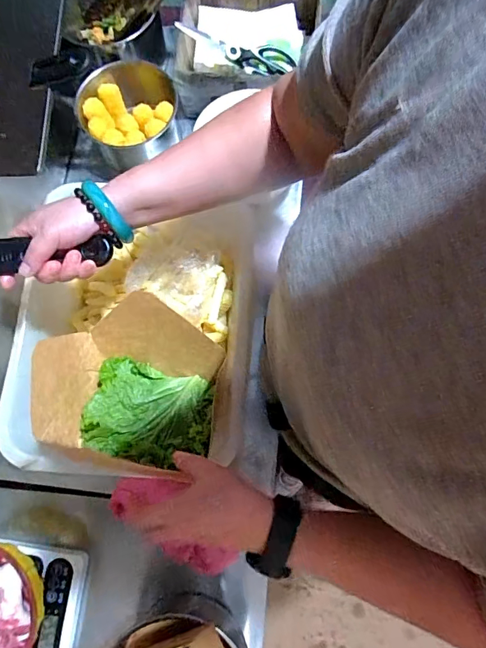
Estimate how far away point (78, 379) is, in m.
0.42
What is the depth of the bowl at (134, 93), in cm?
64.8
